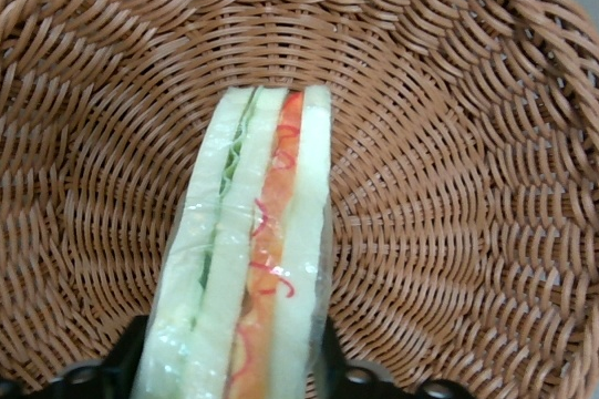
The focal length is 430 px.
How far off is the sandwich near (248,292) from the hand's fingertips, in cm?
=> 3.7
